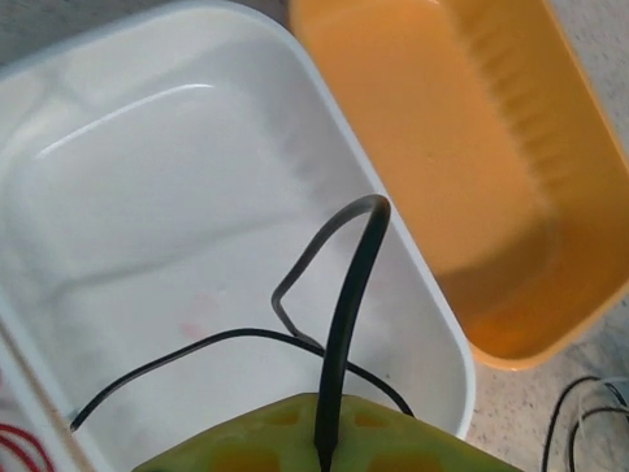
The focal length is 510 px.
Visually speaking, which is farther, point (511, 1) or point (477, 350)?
point (511, 1)

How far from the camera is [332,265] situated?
0.960 ft

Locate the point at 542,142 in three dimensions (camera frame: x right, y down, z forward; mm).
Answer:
(153, -63, 337)

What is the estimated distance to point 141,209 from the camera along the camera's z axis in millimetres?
264

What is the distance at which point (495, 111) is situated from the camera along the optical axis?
34.9 centimetres

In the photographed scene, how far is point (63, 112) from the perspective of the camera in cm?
23.8

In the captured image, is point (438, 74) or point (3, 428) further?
point (438, 74)

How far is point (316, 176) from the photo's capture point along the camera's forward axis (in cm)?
27.6

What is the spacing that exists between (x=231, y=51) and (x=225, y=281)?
119 mm

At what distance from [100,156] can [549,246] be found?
290 mm

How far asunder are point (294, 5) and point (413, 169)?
129mm

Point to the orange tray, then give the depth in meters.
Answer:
(554, 121), 0.323 meters

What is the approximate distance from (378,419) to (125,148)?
22.8 centimetres

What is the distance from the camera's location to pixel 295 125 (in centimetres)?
26.6

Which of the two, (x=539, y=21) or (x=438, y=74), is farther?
(x=438, y=74)

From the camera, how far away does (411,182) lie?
1.055 ft

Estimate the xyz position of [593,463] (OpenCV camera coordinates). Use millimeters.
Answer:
(193, 157, 344)

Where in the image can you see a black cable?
[348,303]

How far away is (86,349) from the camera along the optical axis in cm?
24.3
